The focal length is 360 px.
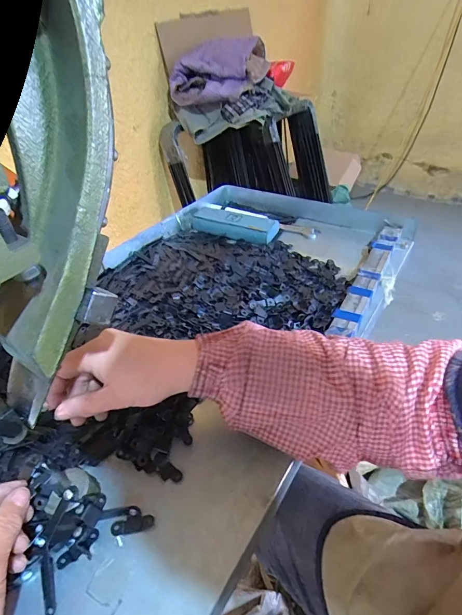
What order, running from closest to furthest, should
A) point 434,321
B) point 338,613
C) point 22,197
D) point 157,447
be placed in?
point 22,197 < point 157,447 < point 338,613 < point 434,321

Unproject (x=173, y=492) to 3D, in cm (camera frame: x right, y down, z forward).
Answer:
(-5.2, 16.5, 31.8)

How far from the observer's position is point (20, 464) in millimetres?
337

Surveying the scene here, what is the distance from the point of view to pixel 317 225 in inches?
26.50

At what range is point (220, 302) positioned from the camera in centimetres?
48.1

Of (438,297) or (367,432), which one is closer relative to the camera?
(367,432)

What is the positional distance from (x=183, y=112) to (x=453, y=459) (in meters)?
1.43

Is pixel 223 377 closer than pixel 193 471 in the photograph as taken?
Yes

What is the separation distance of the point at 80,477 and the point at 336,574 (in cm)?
32.8

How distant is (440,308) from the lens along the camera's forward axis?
1634 mm

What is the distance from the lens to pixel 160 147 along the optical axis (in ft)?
4.79

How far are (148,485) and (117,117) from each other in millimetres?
1392

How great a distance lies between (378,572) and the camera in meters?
0.41

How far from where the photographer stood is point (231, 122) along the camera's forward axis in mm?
1348

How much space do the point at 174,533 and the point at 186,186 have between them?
1385 millimetres

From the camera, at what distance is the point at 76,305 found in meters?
0.21

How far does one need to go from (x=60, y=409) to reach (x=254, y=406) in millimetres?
167

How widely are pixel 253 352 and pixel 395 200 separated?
238.6 centimetres

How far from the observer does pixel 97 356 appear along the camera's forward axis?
0.962ft

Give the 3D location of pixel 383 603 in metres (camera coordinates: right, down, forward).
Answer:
(0.171, 0.331, 0.399)

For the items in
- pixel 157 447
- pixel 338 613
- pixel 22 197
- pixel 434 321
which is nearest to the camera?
pixel 22 197

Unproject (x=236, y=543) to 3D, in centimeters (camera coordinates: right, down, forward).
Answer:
(0.5, 18.8, 28.4)

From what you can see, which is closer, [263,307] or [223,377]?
[223,377]
